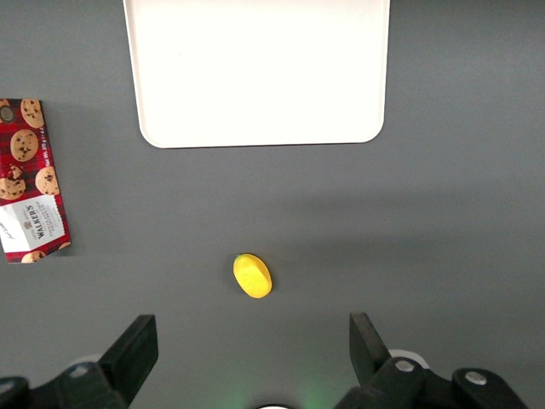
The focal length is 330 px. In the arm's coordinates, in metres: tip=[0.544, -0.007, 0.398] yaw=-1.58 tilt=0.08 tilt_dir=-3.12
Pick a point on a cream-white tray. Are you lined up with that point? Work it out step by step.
Cream-white tray: at (255, 73)
Going straight down, the gripper lands at: (265, 182)
Offset right in the picture ≈ -0.010 m
Offset up in the picture ≈ 0.166 m
Picture right, in the arm's axes = (cos(yaw), sin(yaw)) = (cos(-1.58), sin(-1.58)) = (-0.009, -1.000)
Picture up, in the arm's axes = (-sin(yaw), cos(yaw)) = (1.000, -0.009)
Move = offset right * picture right + offset up * picture up = -0.010 * (-0.009, -1.000) + 0.166 * (1.000, -0.009) = (0.166, 0.009) m
Goal = tip + move = (0.544, -0.007) + (0.166, 0.009) = (0.710, 0.002) m
Distance to move = sqrt(0.166^2 + 0.009^2) = 0.166 m
Lined up (within 0.02 m)? 0.166 >= 0.02, so no
